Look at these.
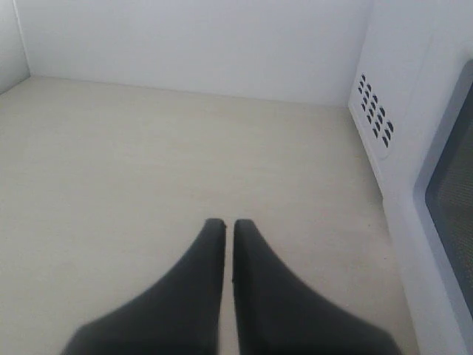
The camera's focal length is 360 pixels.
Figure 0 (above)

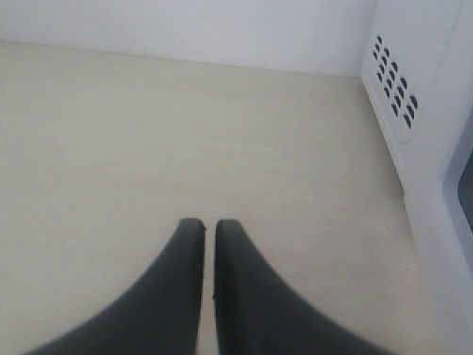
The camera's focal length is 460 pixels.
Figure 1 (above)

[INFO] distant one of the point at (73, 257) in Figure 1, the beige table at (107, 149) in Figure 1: beige table at (107, 149) in Figure 1
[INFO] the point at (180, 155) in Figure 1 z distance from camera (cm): 46.6
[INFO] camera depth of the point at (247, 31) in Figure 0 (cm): 59.0
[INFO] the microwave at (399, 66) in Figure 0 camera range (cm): 39.7
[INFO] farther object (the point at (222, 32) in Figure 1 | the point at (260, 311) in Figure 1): point at (222, 32) in Figure 1
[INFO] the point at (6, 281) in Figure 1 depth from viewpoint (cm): 32.6
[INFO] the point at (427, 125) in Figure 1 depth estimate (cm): 37.3
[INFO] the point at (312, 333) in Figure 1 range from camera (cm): 6.5
